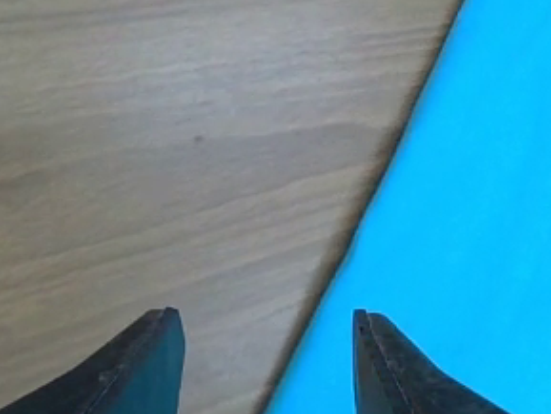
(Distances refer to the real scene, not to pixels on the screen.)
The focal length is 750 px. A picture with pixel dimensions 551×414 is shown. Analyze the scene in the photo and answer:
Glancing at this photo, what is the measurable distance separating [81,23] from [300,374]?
0.469ft

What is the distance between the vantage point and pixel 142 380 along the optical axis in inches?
4.27

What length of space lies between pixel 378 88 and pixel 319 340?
9.8 centimetres

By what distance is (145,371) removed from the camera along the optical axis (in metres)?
0.112

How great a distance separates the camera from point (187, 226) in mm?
258

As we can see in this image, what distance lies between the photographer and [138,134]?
250mm

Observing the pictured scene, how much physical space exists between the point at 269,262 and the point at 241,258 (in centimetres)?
1.1

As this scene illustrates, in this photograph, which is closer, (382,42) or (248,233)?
(248,233)

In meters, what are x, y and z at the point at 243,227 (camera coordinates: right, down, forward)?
(-0.011, 0.008, 0.266)

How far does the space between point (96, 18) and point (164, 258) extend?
0.266 ft

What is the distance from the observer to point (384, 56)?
288mm

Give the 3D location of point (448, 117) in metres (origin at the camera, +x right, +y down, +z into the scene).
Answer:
(0.069, -0.035, 0.298)

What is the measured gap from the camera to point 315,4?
0.275 metres

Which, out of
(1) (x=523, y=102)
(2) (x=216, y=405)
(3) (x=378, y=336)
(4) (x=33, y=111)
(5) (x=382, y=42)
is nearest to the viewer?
(3) (x=378, y=336)

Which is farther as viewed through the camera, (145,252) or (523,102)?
(523,102)

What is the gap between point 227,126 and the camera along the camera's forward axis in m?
0.262

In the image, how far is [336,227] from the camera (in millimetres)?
282

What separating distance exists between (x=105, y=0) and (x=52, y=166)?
5.6 centimetres

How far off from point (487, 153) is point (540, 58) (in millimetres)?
49

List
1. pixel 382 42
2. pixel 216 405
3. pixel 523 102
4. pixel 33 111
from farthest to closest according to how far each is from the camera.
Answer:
1. pixel 523 102
2. pixel 382 42
3. pixel 216 405
4. pixel 33 111

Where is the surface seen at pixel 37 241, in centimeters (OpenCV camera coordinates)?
(-7.5, 1.1, 23.7)

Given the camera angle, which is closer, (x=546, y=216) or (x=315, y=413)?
(x=315, y=413)

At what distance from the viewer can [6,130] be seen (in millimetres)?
232
